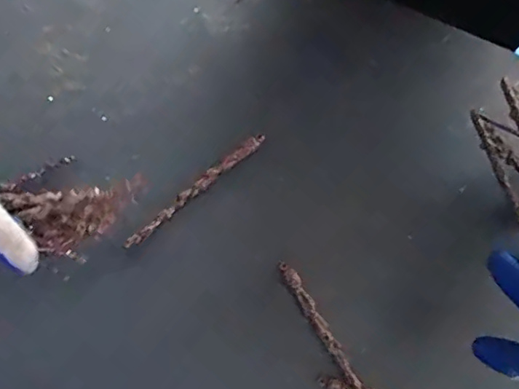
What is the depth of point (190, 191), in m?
0.47
